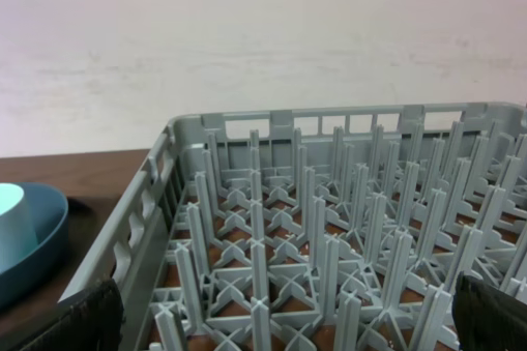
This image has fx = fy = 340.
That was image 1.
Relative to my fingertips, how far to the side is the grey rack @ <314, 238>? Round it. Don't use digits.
right: three centimetres
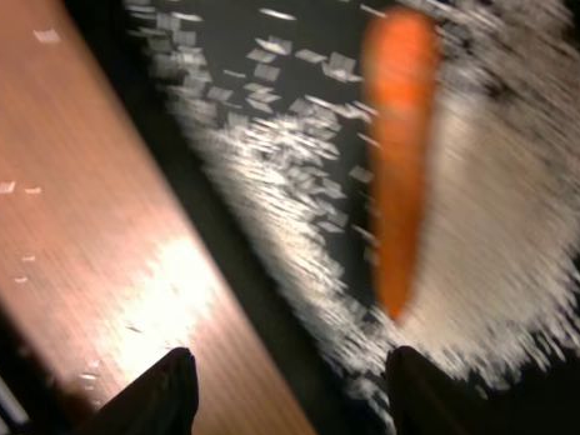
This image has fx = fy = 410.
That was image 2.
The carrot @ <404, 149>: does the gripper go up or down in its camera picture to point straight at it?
up
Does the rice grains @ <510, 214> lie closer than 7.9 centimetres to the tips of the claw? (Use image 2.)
no
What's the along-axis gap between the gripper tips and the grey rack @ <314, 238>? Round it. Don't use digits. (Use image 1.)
nineteen centimetres
